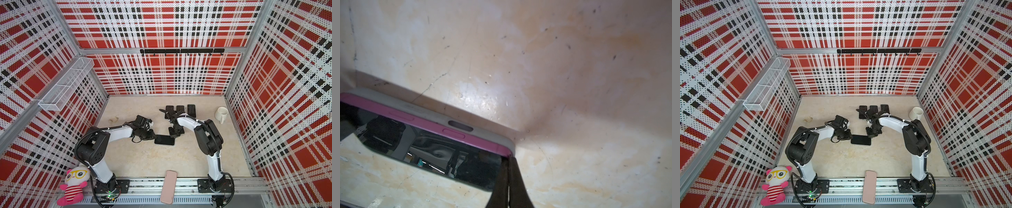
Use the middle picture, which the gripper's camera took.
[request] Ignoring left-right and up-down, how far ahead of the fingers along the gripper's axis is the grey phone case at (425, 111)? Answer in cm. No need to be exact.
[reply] 2
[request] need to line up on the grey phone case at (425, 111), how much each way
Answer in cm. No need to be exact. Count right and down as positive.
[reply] -7, -4
